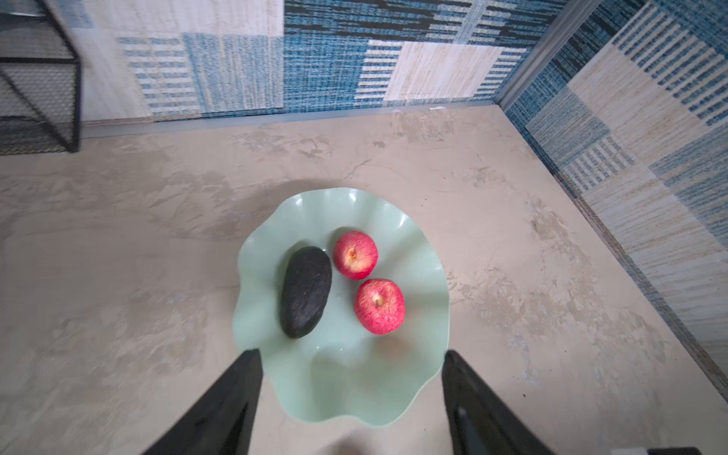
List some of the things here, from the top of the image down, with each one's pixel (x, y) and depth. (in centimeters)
1. red apple: [355, 255], 29.9 cm
2. black avocado: [306, 285], 26.9 cm
3. red apple: [380, 306], 27.9 cm
4. light green scalloped bowl: [340, 368], 27.7 cm

